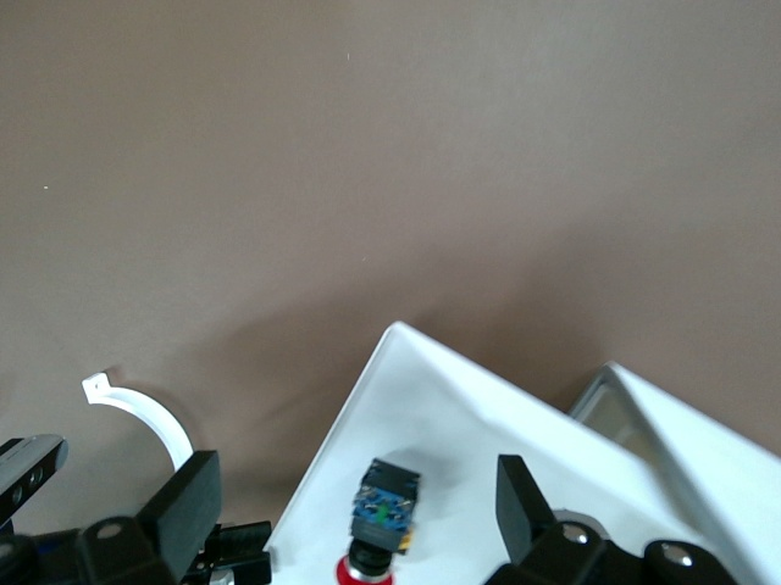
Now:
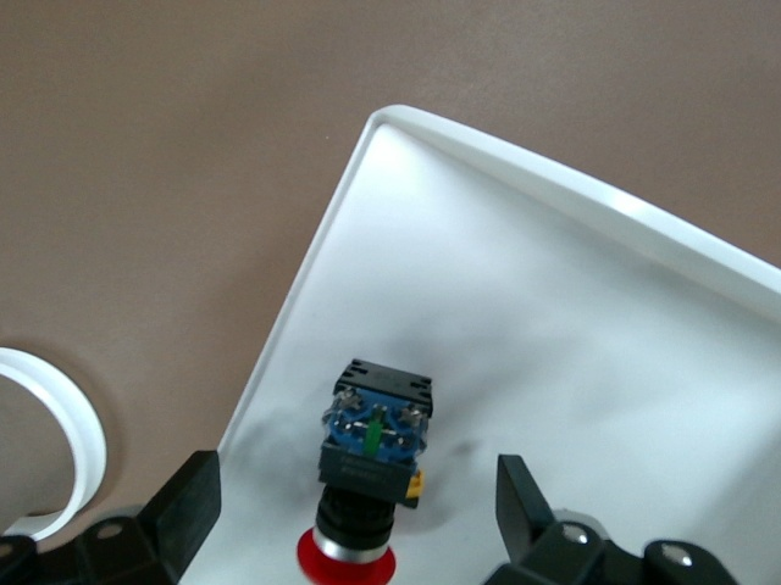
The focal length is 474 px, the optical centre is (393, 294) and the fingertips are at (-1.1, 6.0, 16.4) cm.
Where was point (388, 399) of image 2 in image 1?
[391, 494]
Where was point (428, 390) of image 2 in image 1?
[416, 486]
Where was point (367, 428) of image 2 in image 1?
[379, 508]
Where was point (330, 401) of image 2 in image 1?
[358, 488]
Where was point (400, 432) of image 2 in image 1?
[397, 512]
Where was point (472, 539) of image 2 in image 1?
[447, 568]
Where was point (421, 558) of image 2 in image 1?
[412, 579]
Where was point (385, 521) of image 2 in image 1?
[386, 560]
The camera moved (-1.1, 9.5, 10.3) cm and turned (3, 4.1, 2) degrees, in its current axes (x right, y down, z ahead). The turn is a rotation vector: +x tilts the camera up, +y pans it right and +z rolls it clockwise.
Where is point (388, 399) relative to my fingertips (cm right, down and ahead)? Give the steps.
Match in image 1: (391, 494)
Lens distortion: small
Corrected for the turn = (391, 494) rotated by (-3, -4.1, -2) degrees = (364, 525)
Disparity in y = 525 - 399 = 126 px
Pixels from centre = 525 - 294 = 231 px
Depth = (focal length * move down - pixels from centre * move ahead) / disparity = (474 * 9.5 - 231 * 10.3) / 126 = (4503 - 2379.3) / 126 = 2123.7 / 126 = 16.9 cm
Right of the camera = (x - centre x) * depth / focal length = (388 - 393) * 16.9 / 474 = -0.2 cm
Down from the camera = (y - centre y) * depth / focal length = (399 - 294) * 16.9 / 474 = 3.7 cm
Offset = (right, down, depth) - fingertips = (-0.2, 3.7, 16.9) - (-1.1, 6.0, 16.4) = (0.9, -2.3, 0.5) cm
Is that point where the fingertips would close? no
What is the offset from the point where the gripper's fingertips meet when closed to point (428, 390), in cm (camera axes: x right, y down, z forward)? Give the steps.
Match in image 1: (416, 486)
Lens distortion: small
Corrected for the turn = (416, 486) rotated by (-3, -4.1, -2) degrees = (389, 515)
Disparity in y = 515 - 390 = 125 px
Pixels from centre = 515 - 294 = 221 px
Depth = (focal length * move down - pixels from centre * move ahead) / disparity = (474 * 9.5 - 221 * 10.3) / 125 = (4503 - 2276.3) / 125 = 2226.7 / 125 = 17.8 cm
Right of the camera = (x - centre x) * depth / focal length = (428 - 393) * 17.8 / 474 = 1.3 cm
Down from the camera = (y - centre y) * depth / focal length = (390 - 294) * 17.8 / 474 = 3.6 cm
Offset = (right, down, depth) - fingertips = (1.3, 3.6, 17.8) - (-1.1, 6.0, 16.4) = (2.4, -2.4, 1.4) cm
Is that point where the fingertips would close? no
